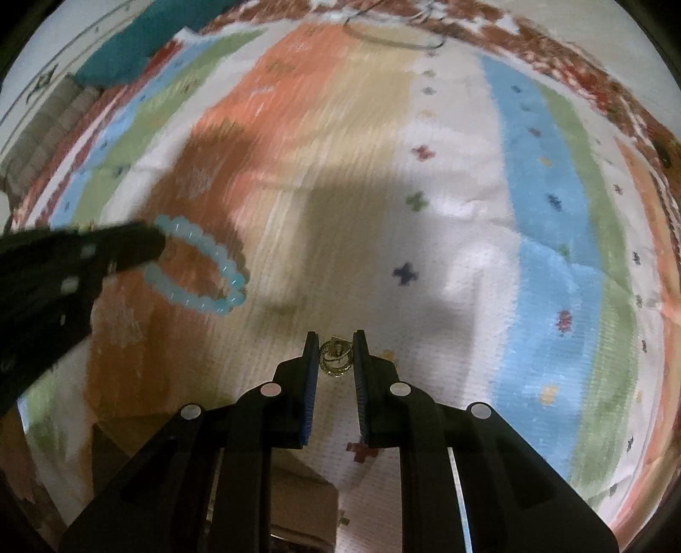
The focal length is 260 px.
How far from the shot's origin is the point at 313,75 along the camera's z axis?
238mm

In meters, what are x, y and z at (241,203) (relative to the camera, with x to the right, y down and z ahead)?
(-0.075, -0.057, 0.185)

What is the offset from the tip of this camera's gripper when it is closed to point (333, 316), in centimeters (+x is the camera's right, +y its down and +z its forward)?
(-0.5, -1.3, 3.0)

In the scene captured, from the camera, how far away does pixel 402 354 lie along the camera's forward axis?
150mm

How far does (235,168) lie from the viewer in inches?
7.77

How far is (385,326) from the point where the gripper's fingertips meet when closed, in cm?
3.8

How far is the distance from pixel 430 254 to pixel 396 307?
43 millimetres

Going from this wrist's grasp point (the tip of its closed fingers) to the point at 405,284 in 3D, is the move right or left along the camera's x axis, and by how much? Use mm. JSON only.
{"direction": "right", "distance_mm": 41}

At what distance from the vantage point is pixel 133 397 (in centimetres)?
13.6

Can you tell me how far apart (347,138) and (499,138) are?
160mm

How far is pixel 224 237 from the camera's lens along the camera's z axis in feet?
0.581

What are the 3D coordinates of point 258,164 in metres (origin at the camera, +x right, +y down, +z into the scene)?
(-0.068, -0.095, 0.197)

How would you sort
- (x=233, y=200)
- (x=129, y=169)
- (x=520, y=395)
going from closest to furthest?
(x=520, y=395), (x=233, y=200), (x=129, y=169)

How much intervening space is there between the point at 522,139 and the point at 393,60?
0.191 metres

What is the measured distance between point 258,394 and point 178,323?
11.9 cm

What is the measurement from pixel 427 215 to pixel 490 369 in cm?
11.5

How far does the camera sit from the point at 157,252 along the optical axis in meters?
0.104

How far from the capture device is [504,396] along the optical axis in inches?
5.35

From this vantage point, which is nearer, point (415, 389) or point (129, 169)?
point (415, 389)

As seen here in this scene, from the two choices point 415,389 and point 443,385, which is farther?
point 443,385

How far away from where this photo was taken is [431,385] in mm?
142

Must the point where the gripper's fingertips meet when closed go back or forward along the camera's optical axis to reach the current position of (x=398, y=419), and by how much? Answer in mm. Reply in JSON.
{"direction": "back", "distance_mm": 59}

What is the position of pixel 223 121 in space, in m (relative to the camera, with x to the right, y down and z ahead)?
(-0.120, -0.162, 0.216)

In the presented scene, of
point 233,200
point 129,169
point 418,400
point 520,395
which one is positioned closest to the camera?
point 418,400

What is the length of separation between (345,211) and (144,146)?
263 mm

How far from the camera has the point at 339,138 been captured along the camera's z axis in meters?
0.203

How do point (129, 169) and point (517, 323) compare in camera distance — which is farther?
point (129, 169)
